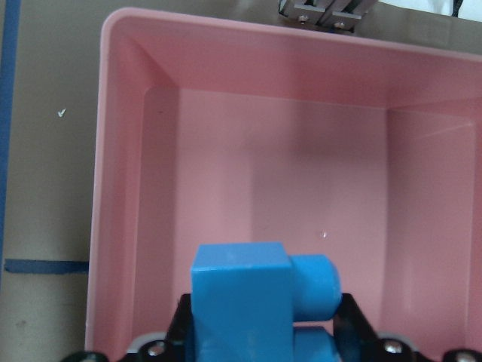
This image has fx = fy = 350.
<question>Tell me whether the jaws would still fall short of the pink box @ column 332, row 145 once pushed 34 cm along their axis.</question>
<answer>no</answer>
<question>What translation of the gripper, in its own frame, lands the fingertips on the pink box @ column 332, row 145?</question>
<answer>right: 64 mm, up: 73 mm and forward: 152 mm</answer>
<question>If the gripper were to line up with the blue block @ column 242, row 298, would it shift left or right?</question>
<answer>left</answer>
